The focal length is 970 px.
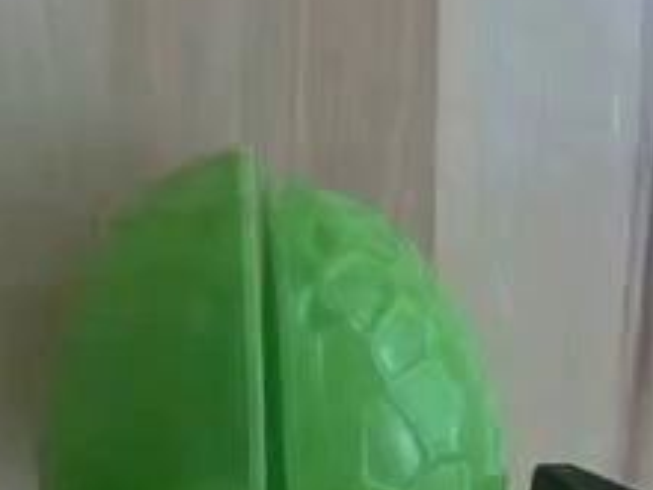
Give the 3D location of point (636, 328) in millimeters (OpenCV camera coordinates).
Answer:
(47, 13, 157)

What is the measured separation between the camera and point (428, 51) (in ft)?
0.437

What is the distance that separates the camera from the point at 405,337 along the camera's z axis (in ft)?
0.296

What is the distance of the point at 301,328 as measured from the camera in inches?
3.33

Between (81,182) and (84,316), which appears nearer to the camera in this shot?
(84,316)

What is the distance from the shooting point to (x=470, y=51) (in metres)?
0.136

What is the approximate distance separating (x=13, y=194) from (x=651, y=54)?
93 mm

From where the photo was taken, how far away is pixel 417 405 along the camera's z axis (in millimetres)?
89

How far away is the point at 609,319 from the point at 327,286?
8.0 cm

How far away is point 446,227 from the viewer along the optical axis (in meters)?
0.138

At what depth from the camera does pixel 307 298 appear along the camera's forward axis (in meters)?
0.086

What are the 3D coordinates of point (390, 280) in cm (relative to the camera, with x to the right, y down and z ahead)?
(0.6, 0.3, 9.2)

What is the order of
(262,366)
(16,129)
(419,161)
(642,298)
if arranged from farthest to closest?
(642,298), (419,161), (16,129), (262,366)

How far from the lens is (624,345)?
15.6 cm

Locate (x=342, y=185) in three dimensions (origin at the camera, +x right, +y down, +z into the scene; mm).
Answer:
(2, -8, 130)

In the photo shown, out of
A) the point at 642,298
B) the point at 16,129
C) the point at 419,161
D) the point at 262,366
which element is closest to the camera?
the point at 262,366

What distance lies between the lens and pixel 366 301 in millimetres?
88

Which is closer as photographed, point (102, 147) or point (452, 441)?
point (452, 441)

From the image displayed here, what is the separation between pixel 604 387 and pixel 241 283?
89 mm

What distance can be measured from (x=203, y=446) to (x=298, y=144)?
2.12 inches

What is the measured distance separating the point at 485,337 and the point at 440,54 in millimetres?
40
